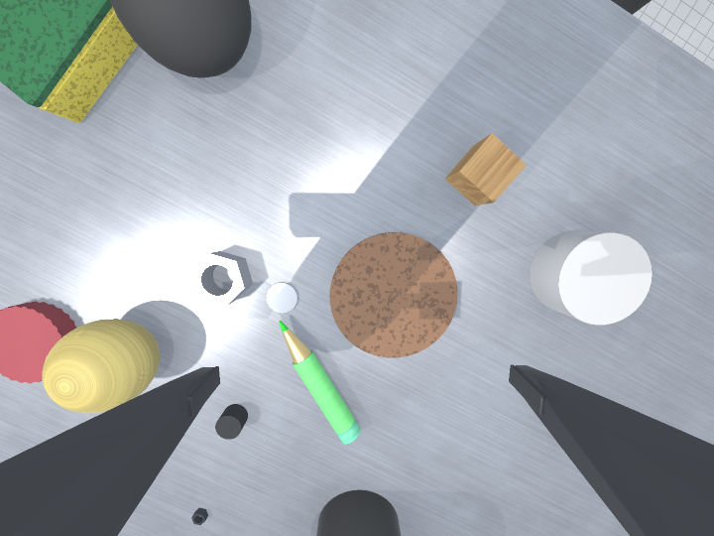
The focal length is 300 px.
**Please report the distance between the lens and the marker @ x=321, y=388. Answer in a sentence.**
It's 0.208 meters away.

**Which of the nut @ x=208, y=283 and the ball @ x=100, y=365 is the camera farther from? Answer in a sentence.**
It would be the nut.

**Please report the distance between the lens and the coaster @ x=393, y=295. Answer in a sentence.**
Its depth is about 0.212 meters.

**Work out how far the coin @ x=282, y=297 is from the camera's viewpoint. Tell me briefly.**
0.213 meters or so.

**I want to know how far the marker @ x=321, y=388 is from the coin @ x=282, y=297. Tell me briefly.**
roughly 0.070 meters

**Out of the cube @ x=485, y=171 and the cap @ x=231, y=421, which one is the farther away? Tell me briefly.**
The cap, by depth.

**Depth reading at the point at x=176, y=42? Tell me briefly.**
0.145 meters.

